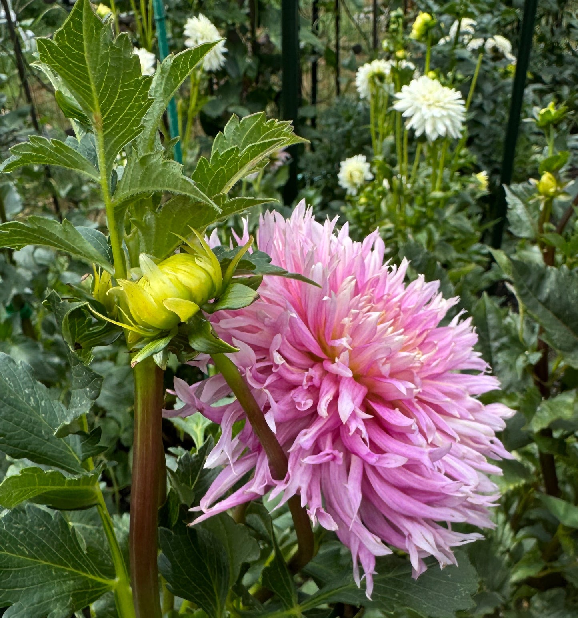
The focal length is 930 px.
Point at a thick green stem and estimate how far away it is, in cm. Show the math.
Position in the image: (271, 454)
Opposite edges: (223, 354), (312, 556)
Span in the image = √((312 - 223)² + (556 - 354)²) = 221 px
Real span ≈ 10.3 cm
Depth = focal length × real span / span in the image = 930 × 10.3 / 221 = 43.3 cm
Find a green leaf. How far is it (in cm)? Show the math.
Position in the image: (182, 219)
Opposite edges: (140, 238), (269, 199)
Span in the image = √((269 - 140)² + (238 - 199)²) = 135 px
Real span ≈ 5.9 cm
Depth = focal length × real span / span in the image = 930 × 5.9 / 135 = 40.6 cm
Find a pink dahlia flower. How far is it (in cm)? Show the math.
Position in the image: (358, 400)
Opposite edges: (262, 217), (444, 563)
Span in the image = √((444 - 262)² + (563 - 217)²) = 391 px
Real span ≈ 19.7 cm
Depth = focal length × real span / span in the image = 930 × 19.7 / 391 = 46.9 cm
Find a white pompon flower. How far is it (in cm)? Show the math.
Position in the image: (431, 108)
Opposite edges: (398, 92), (462, 125)
Span in the image = √((462 - 398)² + (125 - 92)²) = 72 px
Real span ≈ 10.2 cm
Depth = focal length × real span / span in the image = 930 × 10.2 / 72 = 131.8 cm
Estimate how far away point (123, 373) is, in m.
0.986
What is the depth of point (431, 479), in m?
0.454
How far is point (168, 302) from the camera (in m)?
0.373
